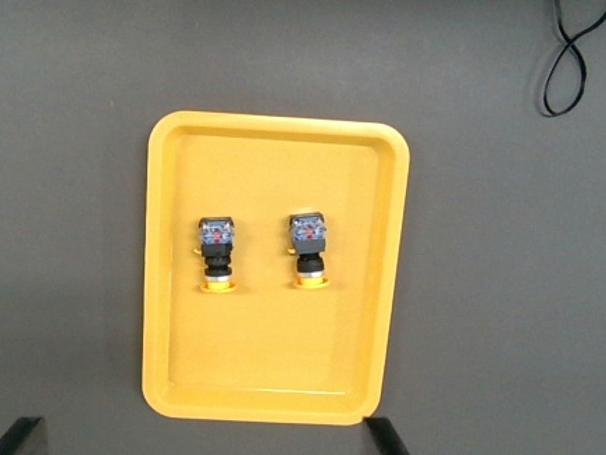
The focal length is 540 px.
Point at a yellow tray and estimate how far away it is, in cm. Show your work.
Pixel: (270, 349)
Endpoints: (265, 420), (280, 117)
Size in the image = sqrt((280 - 265)**2 + (420 - 117)**2) = 303 px
Actual size ~ 33.3 cm
Distance from the camera = focal length * actual size / size in the image = 540 * 33.3 / 303 = 59.3 cm
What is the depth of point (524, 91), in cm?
56.1
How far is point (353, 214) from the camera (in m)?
0.585
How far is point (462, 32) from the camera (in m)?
0.550
